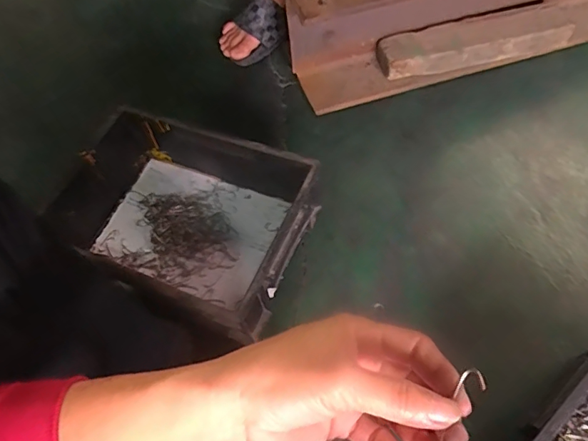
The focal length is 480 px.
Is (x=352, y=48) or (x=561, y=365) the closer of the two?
(x=561, y=365)

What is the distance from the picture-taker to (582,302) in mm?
651

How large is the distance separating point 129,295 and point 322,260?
1.022ft

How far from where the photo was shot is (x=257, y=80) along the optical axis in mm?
929

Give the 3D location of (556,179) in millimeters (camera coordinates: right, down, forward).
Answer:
(409, -64, 751)

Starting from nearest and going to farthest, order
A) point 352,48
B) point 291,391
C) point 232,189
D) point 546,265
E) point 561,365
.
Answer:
point 291,391 < point 561,365 < point 546,265 < point 232,189 < point 352,48

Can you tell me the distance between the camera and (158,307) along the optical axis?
535 millimetres

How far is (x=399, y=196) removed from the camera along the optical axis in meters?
0.771

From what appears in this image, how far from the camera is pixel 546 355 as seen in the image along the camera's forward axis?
61.7 centimetres

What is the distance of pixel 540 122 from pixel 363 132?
291mm

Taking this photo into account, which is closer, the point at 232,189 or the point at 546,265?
the point at 546,265

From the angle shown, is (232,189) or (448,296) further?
(232,189)

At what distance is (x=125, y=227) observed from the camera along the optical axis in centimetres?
75.9

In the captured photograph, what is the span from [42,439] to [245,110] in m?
0.737

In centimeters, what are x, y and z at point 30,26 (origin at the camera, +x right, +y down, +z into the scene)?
(-66.0, -48.7, 120.8)

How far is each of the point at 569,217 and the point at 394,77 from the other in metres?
0.376

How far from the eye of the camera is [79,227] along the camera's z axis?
2.339ft

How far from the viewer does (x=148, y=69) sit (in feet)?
3.074

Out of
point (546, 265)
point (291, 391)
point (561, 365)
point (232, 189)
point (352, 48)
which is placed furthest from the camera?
point (352, 48)

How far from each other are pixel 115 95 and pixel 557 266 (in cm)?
82.1

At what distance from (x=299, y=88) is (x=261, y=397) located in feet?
2.515

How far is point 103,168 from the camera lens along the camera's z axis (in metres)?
0.729

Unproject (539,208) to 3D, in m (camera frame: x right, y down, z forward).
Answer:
(0.373, -0.018, 0.731)
